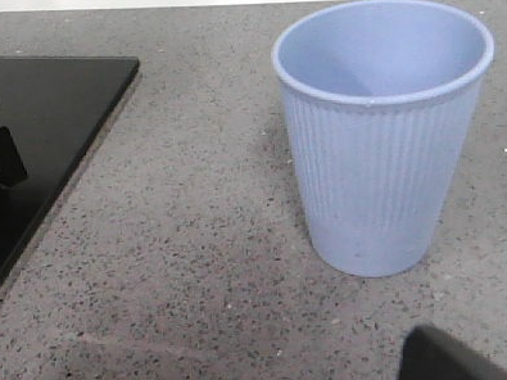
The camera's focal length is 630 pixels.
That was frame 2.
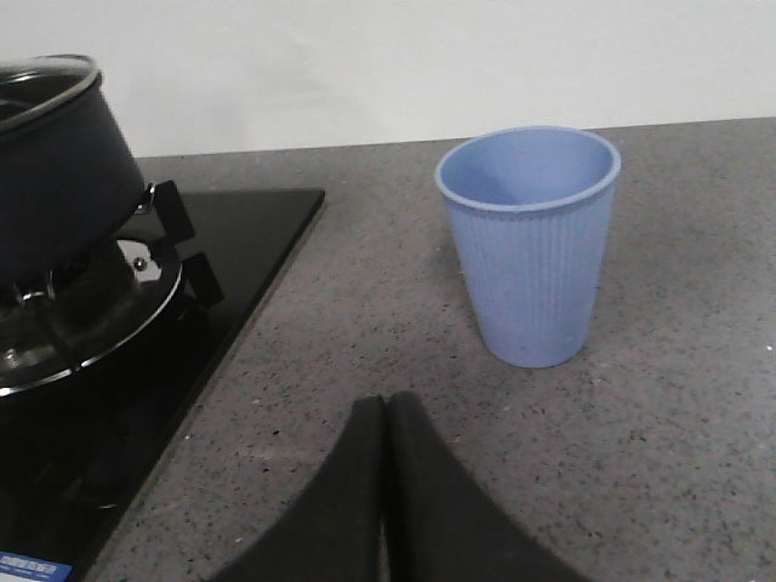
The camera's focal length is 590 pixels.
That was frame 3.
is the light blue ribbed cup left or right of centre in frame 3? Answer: right
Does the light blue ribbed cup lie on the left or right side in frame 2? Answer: right
